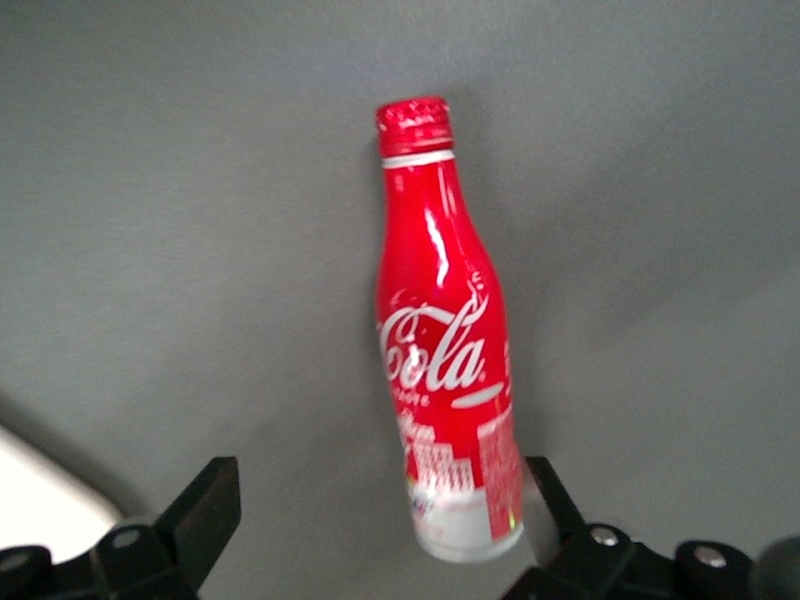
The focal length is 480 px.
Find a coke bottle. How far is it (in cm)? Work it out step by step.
Location: (444, 336)
Opposite edges: (418, 97), (467, 562)
Apparent size = sqrt((467 - 418)^2 + (562 - 97)^2) = 468 px
True size ≈ 17.7 cm
Depth = focal length * true size / apparent size = 480 * 17.7 / 468 = 18.2 cm
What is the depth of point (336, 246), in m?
0.213
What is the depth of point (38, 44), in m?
0.186
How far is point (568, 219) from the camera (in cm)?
21.6
